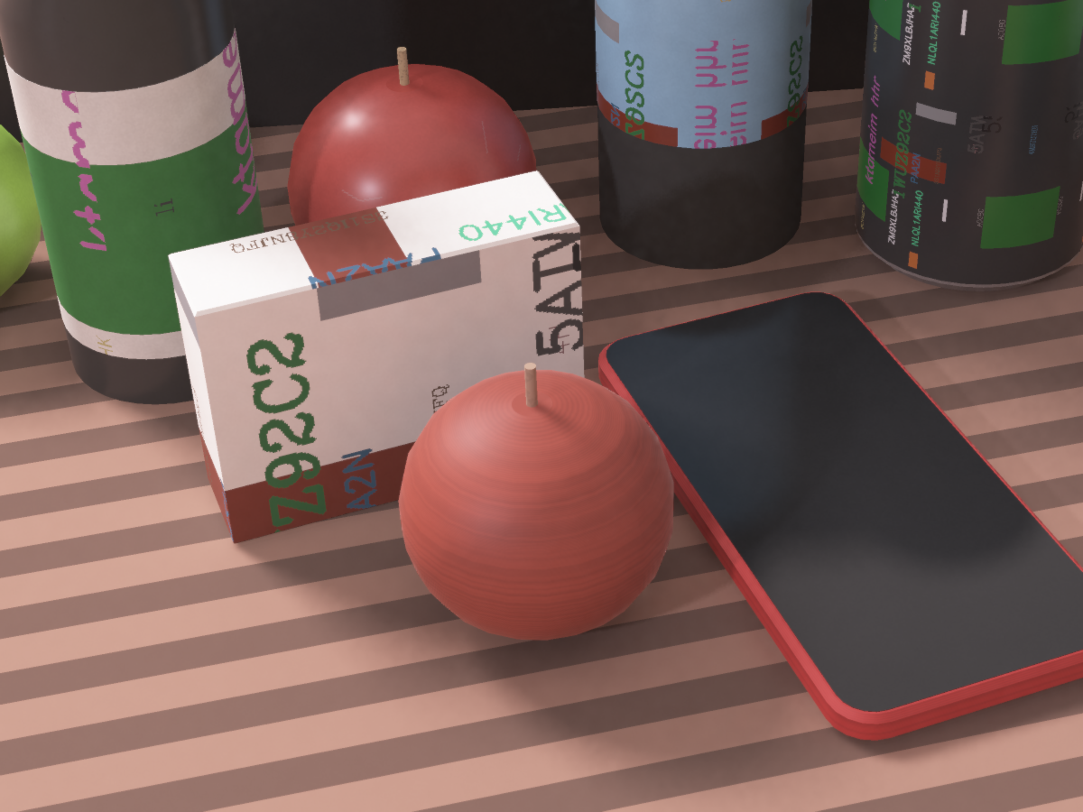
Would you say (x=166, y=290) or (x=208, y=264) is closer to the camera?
(x=208, y=264)

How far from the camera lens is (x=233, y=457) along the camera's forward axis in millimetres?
471

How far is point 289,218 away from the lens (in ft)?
1.984

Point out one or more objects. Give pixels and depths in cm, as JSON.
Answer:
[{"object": "box", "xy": [366, 340], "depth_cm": 46.5}]

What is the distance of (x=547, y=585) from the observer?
424 mm

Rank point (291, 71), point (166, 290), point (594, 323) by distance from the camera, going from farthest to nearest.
point (291, 71)
point (594, 323)
point (166, 290)

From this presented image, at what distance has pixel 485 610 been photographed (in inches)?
17.00

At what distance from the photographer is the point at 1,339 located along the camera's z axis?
559mm

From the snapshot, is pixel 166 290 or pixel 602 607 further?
pixel 166 290

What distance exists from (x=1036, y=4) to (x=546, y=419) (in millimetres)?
177

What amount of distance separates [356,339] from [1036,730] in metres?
0.175

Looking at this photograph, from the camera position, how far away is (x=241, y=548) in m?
0.485

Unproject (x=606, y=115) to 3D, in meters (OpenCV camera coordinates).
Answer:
(0.018, -0.082, 0.565)

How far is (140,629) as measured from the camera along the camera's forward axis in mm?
464

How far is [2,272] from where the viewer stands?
0.550m

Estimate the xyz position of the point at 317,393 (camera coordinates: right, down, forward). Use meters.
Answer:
(-0.053, -0.003, 0.469)

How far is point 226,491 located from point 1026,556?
188 mm

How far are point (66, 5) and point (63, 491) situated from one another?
4.79 inches
